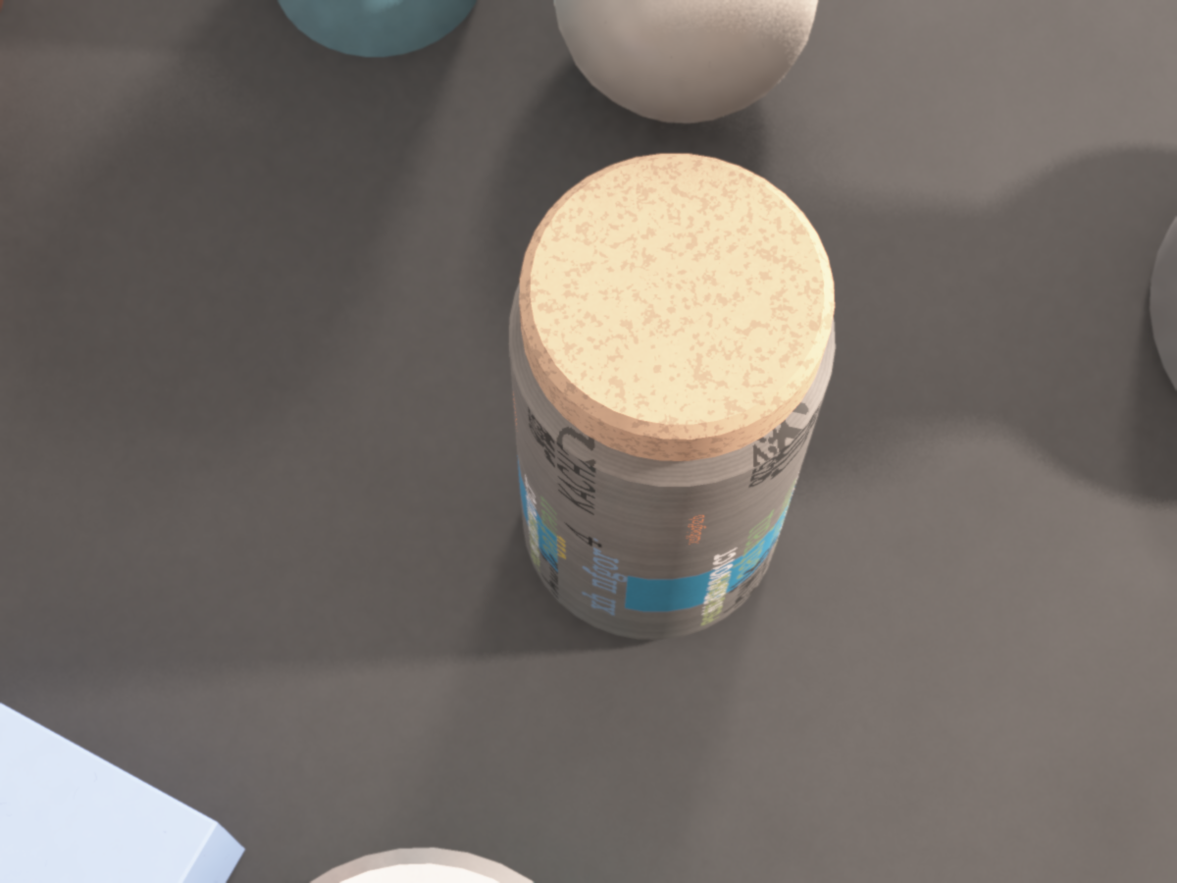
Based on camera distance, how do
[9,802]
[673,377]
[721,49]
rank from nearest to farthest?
[673,377] → [9,802] → [721,49]

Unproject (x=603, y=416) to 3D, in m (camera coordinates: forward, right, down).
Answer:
(0.336, 0.003, -0.004)

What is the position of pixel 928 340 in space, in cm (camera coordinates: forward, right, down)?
(48.7, 8.7, -2.6)

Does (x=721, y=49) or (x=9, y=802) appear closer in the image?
(x=9, y=802)

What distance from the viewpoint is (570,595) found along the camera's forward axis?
44.2cm

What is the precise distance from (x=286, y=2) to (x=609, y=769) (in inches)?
8.53

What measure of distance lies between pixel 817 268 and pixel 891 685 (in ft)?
0.48

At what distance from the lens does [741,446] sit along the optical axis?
0.35m

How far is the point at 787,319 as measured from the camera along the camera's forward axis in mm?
342

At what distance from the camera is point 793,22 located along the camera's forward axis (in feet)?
1.53

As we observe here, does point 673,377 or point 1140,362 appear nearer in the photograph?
point 673,377

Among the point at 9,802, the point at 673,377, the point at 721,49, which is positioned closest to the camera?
the point at 673,377

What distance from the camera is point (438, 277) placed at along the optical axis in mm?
493

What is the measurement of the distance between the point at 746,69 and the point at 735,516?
0.14 m

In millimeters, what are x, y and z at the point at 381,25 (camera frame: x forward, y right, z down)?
(497, -54, -108)

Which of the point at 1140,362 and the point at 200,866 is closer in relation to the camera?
the point at 200,866

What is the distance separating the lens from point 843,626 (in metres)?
0.46

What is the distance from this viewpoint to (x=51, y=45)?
0.52 m

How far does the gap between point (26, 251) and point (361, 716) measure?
0.499ft

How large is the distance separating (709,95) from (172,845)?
8.55 inches

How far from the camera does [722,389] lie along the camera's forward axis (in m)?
0.34

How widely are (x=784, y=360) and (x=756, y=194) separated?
33 millimetres

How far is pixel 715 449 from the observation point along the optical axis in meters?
0.34
